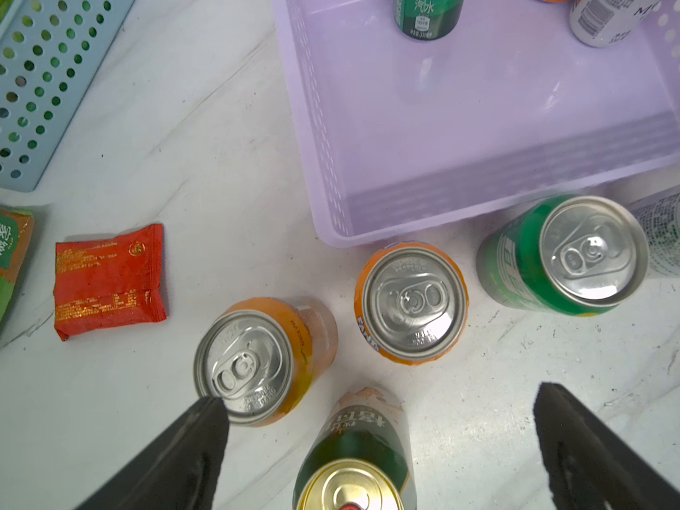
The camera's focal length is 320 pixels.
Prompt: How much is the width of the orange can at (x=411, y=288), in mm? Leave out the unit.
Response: 59

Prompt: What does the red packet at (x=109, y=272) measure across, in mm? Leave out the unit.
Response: 91

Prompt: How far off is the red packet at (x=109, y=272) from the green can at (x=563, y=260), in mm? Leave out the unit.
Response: 344

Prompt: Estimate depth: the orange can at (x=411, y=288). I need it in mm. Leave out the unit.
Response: 167

